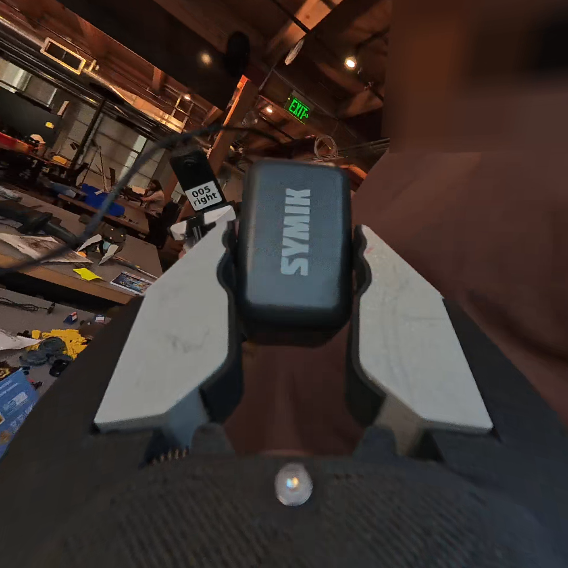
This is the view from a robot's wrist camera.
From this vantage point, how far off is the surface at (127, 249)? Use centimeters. 158.9 cm.
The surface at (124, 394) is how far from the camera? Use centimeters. 7.0 cm.
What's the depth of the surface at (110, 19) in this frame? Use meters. 3.325 m.
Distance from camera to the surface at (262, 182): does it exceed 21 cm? No.
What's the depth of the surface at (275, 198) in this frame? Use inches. 4.8 in.
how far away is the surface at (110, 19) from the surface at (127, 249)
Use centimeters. 337.9 cm.
